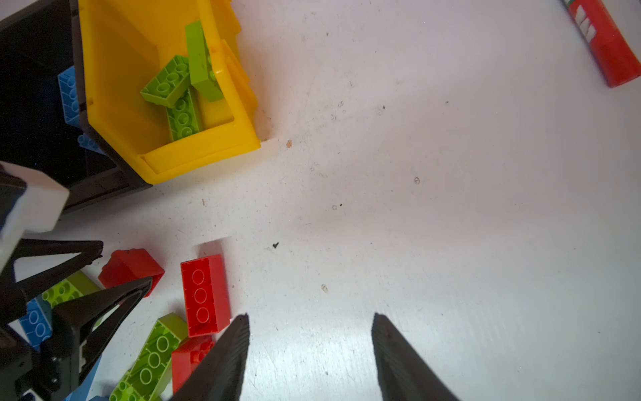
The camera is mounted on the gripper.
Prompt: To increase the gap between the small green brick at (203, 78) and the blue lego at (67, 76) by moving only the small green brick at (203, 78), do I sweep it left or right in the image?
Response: right

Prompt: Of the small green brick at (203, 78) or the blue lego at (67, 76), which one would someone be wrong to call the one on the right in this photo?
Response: the blue lego

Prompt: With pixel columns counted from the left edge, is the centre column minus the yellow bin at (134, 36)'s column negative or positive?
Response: positive

